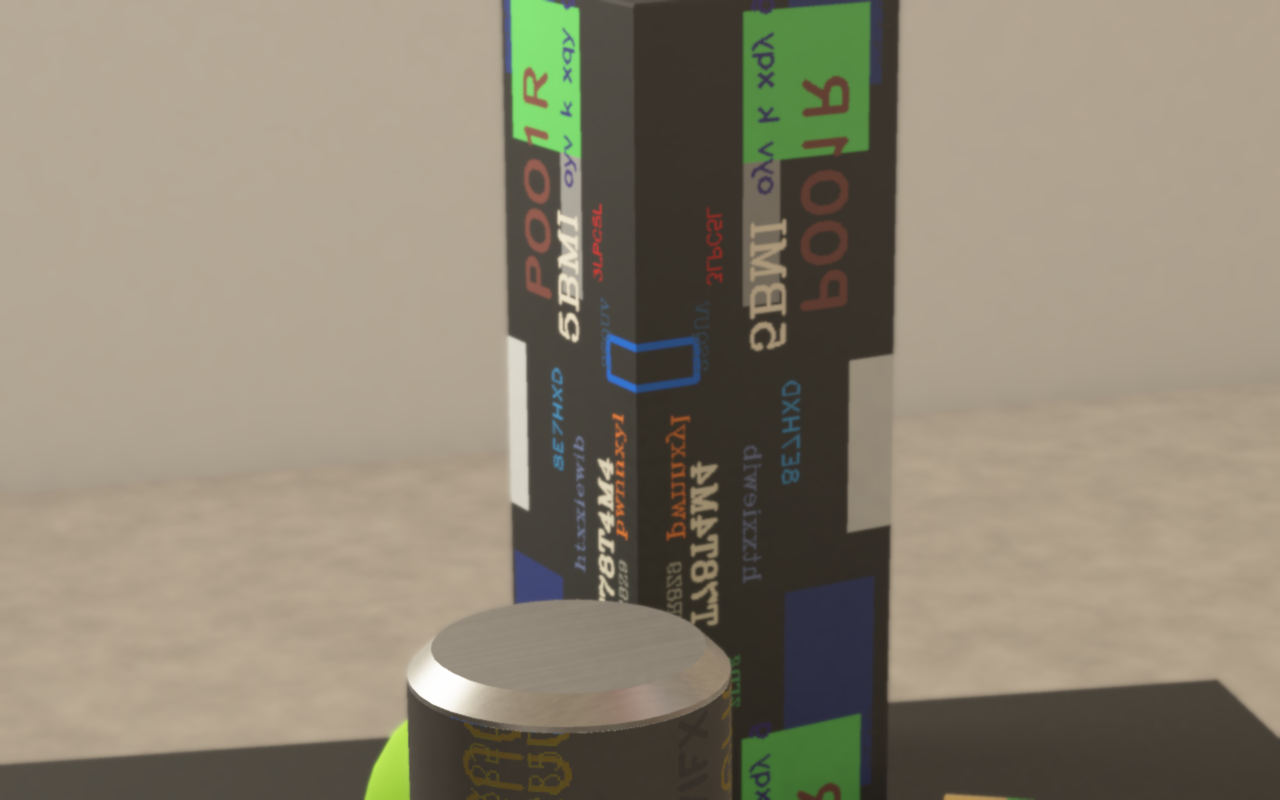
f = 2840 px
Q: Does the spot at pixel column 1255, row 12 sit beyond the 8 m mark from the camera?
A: no
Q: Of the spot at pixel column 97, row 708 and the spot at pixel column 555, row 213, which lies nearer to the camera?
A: the spot at pixel column 555, row 213
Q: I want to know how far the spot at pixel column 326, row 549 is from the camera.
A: about 3.12 m
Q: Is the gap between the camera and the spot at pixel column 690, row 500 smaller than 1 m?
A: yes
